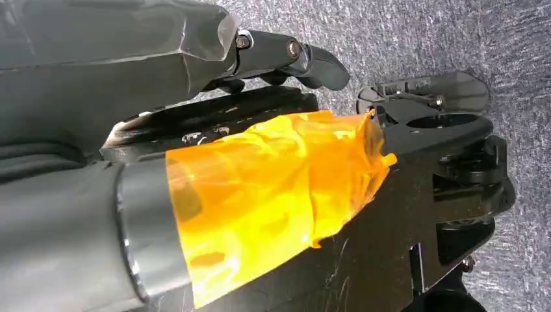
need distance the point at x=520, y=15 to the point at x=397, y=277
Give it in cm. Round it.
Somewhere around 39 cm.

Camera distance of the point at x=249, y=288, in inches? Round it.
Approximately 4 in.

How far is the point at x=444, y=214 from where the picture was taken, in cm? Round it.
About 13 cm from the camera.

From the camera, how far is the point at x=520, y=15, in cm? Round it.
33 cm from the camera.

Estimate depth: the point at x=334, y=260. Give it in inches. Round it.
The camera is 4 in from the point at x=334, y=260.

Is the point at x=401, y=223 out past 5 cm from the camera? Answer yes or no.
yes

